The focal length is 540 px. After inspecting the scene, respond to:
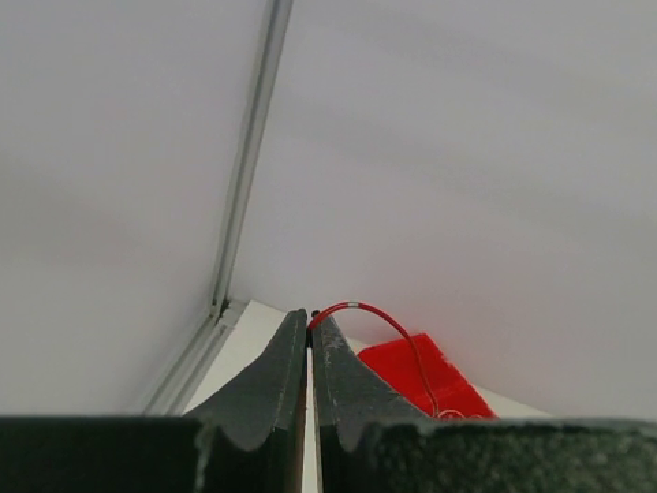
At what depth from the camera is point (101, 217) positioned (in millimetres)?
497

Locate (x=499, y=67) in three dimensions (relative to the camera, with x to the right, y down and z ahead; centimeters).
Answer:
(22.7, -23.8, 72.1)

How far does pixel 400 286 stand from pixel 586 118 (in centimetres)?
38.5

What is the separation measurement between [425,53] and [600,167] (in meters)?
0.29

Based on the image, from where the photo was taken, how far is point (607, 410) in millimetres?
949

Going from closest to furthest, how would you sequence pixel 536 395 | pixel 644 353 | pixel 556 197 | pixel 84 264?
pixel 84 264 → pixel 556 197 → pixel 644 353 → pixel 536 395

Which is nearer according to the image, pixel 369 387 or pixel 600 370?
pixel 369 387

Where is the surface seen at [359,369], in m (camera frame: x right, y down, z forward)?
(0.006, 0.023, 0.099)

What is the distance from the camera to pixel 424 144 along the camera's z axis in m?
0.80

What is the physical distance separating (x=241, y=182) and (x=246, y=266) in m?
0.18

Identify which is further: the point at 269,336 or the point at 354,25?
the point at 269,336

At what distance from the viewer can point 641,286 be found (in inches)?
32.60

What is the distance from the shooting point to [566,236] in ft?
2.68

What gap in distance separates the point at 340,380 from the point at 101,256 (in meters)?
0.48

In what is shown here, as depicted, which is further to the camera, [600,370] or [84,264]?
[600,370]

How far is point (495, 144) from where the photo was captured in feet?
2.54

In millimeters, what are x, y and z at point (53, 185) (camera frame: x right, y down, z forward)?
(-212, -47, 408)

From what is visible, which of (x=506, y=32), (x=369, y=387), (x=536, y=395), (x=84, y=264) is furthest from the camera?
(x=536, y=395)

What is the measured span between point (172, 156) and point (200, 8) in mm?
159

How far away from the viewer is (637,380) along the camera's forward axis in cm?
91.3

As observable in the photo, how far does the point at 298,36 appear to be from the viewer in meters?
0.76

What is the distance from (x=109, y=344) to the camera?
620mm

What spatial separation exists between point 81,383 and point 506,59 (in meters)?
0.66
